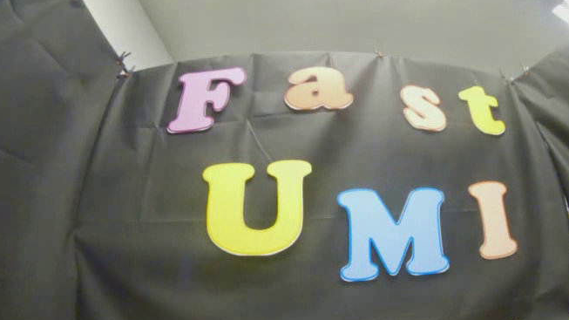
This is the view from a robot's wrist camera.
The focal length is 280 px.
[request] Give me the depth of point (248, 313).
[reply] 70.6 centimetres
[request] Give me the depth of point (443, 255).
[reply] 76.1 centimetres
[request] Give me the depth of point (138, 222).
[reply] 84.2 centimetres
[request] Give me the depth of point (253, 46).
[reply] 293.0 centimetres
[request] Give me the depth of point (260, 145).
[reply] 101.8 centimetres
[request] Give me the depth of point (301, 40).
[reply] 278.5 centimetres
